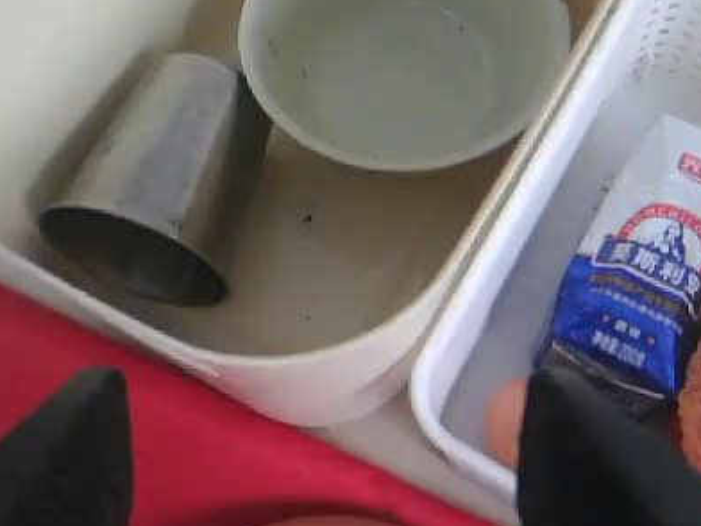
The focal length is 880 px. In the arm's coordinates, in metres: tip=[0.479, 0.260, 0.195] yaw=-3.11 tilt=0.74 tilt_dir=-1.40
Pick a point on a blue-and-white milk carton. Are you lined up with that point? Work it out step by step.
Blue-and-white milk carton: pixel (655, 258)
Spot straight below the gripper: (388, 496)
Error right in the picture ≈ 0.094 m
Error up in the picture ≈ 0.076 m
Picture right, in the arm's axes = (cos(yaw), sin(yaw)) = (cos(-3.11), sin(-3.11)) = (-1.000, -0.032)
Picture up, in the arm's axes = (-sin(yaw), cos(yaw)) = (0.032, -1.000)
Move = error right × picture right + error up × picture up = 0.094 × (-1.000, -0.032) + 0.076 × (0.032, -1.000) = (-0.092, -0.079) m
New position = tip + move = (0.479, 0.260) + (-0.092, -0.079) = (0.387, 0.181) m
Length of the move = √((-0.092)² + (-0.079)²) = 0.121 m
Lined up (within 0.02 m)? 0.121 ≥ 0.02, so no
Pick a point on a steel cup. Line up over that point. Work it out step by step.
Steel cup: pixel (156, 176)
Spot straight below the gripper: (388, 496)
Error right in the picture ≈ -0.080 m
Error up in the picture ≈ 0.107 m
Picture right, in the arm's axes = (cos(yaw), sin(yaw)) = (cos(-3.11), sin(-3.11)) = (-1.000, -0.032)
Picture up, in the arm's axes = (-sin(yaw), cos(yaw)) = (0.032, -1.000)
Move = error right × picture right + error up × picture up = -0.080 × (-1.000, -0.032) + 0.107 × (0.032, -1.000) = (0.083, -0.104) m
New position = tip + move = (0.479, 0.260) + (0.083, -0.104) = (0.562, 0.156) m
Length of the move = √(0.083² + (-0.104)²) = 0.133 m
Lined up before the move (within 0.02 m)? 0.133 ≥ 0.02, so no
